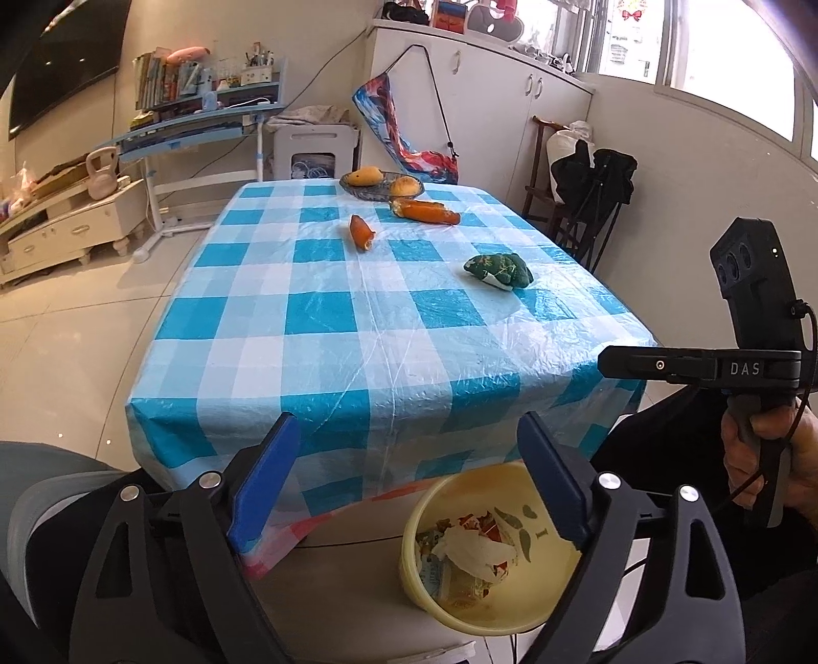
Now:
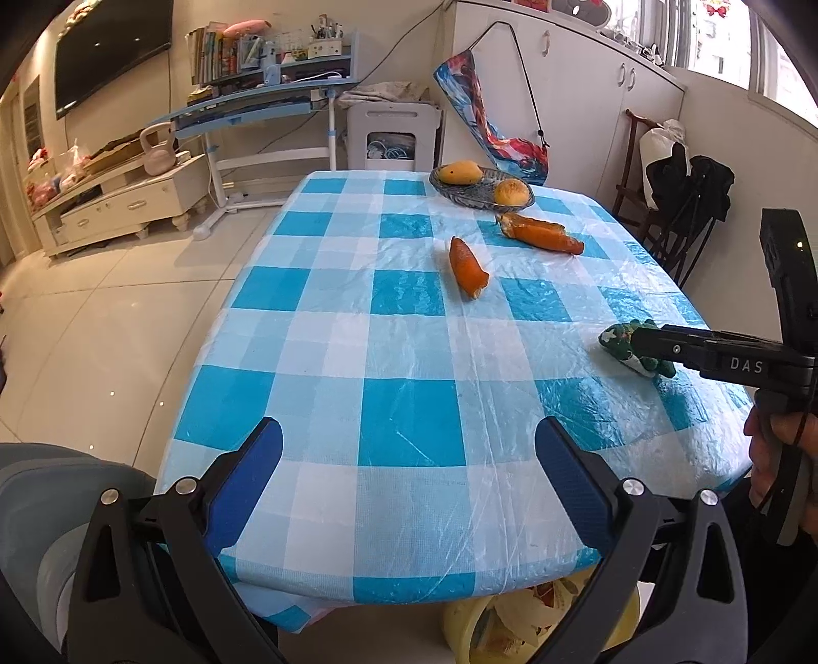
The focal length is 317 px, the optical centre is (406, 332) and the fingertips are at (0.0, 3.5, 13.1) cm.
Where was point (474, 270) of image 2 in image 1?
[365, 231]
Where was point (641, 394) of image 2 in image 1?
[502, 299]
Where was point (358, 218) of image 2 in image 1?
[283, 211]
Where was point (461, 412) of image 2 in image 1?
[354, 305]
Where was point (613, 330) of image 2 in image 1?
[474, 259]
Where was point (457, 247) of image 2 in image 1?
[355, 220]
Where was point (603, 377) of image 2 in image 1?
[467, 289]
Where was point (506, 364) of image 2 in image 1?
[387, 283]
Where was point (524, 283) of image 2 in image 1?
[407, 242]
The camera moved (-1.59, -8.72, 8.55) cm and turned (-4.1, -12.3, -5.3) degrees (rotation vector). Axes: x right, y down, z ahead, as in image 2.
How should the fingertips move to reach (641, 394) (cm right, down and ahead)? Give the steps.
Same point in image 1: (502, 299)
Lens distortion: too large to triangulate
Depth by eye ≈ 18.6 cm
Right of the camera ≈ 17.7 cm
Down from the camera ≈ 4.7 cm
From the fingertips = (right, down, depth) - fingertips = (17.7, 4.7, 18.6) - (0.0, 3.5, 13.1) = (17.7, 1.2, 5.5) cm
Is that point where the fingertips would close? no
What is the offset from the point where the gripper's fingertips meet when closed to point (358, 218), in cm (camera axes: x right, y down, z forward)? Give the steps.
Same point in image 1: (283, 211)
Lens distortion: too large to triangulate
Depth by eye ≈ 33.4 cm
Right of the camera ≈ -5.4 cm
Down from the camera ≈ -12.7 cm
From the fingertips = (right, down, depth) - fingertips = (-5.4, -12.7, 33.4) - (0.0, 3.5, 13.1) = (-5.4, -16.2, 20.3) cm
Is that point where the fingertips would close? no
